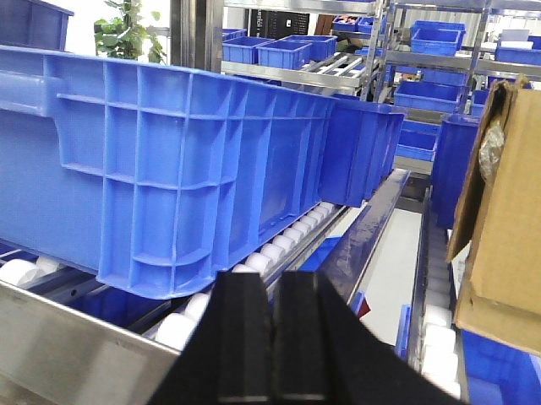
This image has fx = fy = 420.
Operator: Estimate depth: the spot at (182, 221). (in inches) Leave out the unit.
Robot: 12.1
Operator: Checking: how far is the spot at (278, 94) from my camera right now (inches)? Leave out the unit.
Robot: 15.8
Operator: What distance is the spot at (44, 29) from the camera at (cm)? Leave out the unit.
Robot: 121.1
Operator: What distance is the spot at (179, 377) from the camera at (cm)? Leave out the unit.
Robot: 7.2
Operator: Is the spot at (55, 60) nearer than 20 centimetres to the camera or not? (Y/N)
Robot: N
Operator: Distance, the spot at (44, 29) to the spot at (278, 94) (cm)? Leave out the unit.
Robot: 109.8
